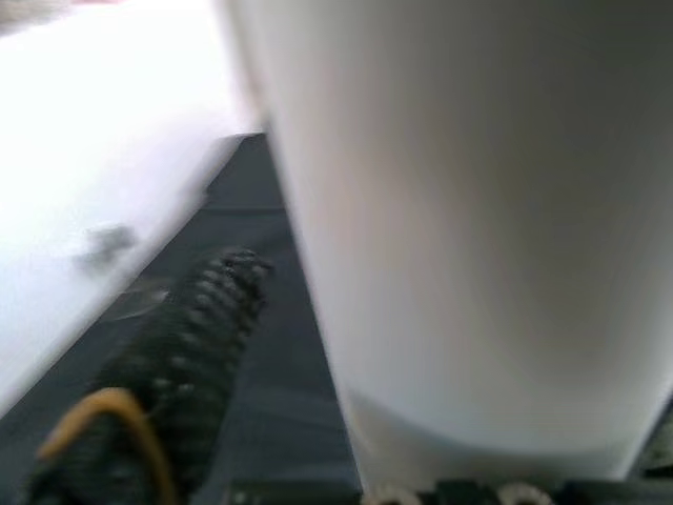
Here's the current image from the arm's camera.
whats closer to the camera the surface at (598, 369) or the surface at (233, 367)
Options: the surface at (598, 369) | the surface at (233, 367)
the surface at (598, 369)
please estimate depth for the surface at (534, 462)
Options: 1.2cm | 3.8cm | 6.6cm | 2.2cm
6.6cm
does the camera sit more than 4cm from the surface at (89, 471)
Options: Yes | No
Yes
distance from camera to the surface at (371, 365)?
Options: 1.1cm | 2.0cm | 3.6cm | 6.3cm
6.3cm
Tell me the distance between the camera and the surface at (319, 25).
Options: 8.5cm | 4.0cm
4.0cm
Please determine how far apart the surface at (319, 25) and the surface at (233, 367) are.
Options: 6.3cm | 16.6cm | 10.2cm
6.3cm
